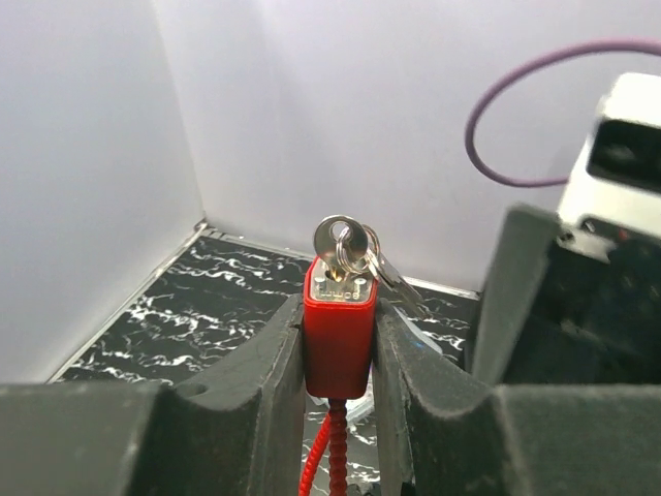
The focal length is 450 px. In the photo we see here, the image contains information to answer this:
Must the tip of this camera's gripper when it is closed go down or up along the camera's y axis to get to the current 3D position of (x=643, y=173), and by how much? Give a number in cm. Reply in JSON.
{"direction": "up", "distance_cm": 5.0}

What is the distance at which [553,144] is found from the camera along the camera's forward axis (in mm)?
681

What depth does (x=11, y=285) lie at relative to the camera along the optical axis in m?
0.686

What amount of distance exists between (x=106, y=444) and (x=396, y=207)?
85.7cm

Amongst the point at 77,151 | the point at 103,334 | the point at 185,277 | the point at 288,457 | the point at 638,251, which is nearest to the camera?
the point at 288,457

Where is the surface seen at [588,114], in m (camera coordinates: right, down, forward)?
(0.378, -0.196, 0.637)

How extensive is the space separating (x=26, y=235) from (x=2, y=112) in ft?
0.592

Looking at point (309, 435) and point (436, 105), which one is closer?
point (309, 435)

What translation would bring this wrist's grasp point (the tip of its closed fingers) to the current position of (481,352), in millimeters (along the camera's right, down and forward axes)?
(59, 24, 31)

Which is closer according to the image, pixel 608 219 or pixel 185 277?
pixel 608 219

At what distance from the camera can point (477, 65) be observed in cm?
65.8

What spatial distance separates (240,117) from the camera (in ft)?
2.921

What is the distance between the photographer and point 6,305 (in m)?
0.684

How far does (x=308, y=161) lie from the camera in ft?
2.910

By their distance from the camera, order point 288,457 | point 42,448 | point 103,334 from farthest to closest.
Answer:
point 103,334 → point 288,457 → point 42,448

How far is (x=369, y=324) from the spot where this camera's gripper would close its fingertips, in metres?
0.039

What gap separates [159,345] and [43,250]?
9.61 inches

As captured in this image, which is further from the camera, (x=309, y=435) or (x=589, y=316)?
(x=309, y=435)

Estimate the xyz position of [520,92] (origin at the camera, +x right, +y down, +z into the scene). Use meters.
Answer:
(0.284, -0.233, 0.657)

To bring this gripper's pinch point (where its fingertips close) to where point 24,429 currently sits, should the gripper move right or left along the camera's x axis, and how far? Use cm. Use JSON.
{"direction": "left", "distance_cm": 2.5}

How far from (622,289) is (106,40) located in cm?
83.0

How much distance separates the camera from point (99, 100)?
2.493 ft

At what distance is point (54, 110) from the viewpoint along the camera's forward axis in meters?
0.689

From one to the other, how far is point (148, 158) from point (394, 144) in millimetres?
482

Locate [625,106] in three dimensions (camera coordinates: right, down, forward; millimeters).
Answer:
(112, -54, 165)

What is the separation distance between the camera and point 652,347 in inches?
7.08

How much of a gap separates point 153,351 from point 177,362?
5.6cm
